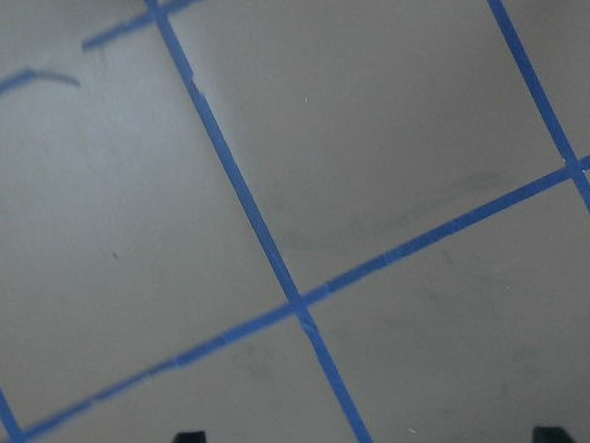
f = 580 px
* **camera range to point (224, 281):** 45cm
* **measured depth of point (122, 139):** 46cm
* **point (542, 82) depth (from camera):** 44cm
